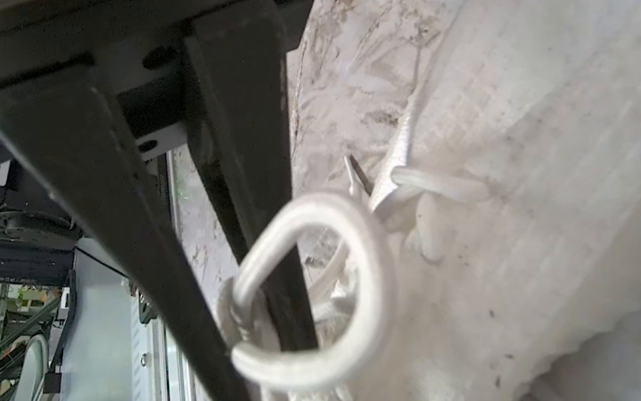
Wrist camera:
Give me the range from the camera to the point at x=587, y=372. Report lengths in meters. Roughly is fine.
0.14
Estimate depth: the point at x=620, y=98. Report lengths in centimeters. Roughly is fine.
11
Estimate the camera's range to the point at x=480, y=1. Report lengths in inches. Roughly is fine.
6
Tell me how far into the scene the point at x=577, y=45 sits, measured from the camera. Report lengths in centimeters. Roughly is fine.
12
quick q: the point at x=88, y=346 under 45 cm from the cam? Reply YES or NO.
NO.
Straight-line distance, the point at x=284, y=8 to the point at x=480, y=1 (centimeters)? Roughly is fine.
6
